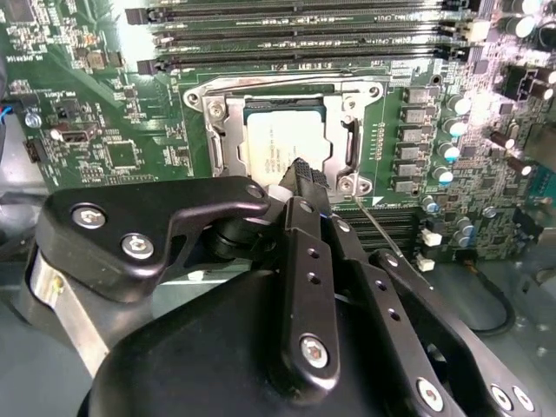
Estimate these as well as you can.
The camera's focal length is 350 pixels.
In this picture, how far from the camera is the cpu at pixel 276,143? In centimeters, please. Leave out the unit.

18.3

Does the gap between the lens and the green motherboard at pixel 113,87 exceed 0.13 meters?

Yes.

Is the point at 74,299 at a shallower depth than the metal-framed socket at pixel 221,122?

Yes.

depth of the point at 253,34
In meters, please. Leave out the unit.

0.161

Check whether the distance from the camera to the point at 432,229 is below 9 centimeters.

No.

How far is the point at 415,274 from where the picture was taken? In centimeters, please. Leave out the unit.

11.4

